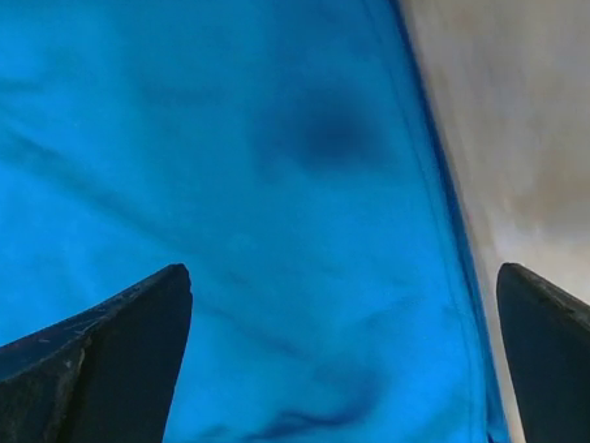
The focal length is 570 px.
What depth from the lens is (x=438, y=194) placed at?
6.08 inches

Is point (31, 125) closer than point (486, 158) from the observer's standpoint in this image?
No

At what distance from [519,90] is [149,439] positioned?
0.381ft

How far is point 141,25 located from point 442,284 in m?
0.117

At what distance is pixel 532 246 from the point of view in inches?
6.21

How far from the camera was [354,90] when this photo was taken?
14.7 cm

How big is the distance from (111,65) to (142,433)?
0.106m

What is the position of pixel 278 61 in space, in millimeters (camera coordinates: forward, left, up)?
(151, 4, 43)

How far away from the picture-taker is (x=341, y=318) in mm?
199

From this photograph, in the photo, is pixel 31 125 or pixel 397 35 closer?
pixel 397 35

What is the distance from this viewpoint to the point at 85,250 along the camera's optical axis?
0.747ft

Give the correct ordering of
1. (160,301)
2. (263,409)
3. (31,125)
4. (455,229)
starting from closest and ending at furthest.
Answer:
1. (160,301)
2. (455,229)
3. (31,125)
4. (263,409)

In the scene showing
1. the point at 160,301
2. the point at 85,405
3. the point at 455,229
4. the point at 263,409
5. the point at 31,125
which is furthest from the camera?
the point at 263,409

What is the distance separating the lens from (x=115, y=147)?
0.191 m

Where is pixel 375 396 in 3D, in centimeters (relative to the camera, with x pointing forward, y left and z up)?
(21.5, -3.1, -6.6)

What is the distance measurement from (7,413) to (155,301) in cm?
5.0

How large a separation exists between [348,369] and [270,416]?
5.5 cm

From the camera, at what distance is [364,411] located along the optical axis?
0.223 meters

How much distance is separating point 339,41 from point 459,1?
3.1cm

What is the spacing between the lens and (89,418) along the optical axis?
96mm

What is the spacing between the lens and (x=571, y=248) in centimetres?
15.3

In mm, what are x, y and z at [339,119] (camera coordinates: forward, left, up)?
(154, -13, 28)
